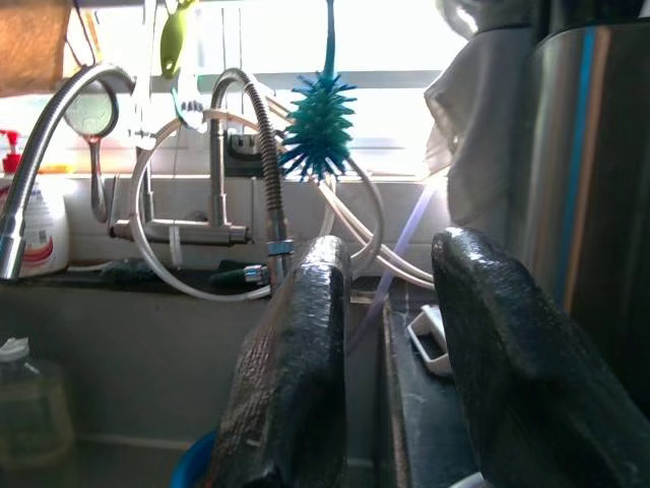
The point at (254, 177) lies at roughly 50.2 cm from the camera.
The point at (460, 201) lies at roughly 35.1 cm from the camera.
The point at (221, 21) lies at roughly 52.5 cm from the camera.
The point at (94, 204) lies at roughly 54.4 cm from the camera.
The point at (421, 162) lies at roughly 48.2 cm from the camera.
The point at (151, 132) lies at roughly 47.1 cm from the camera.
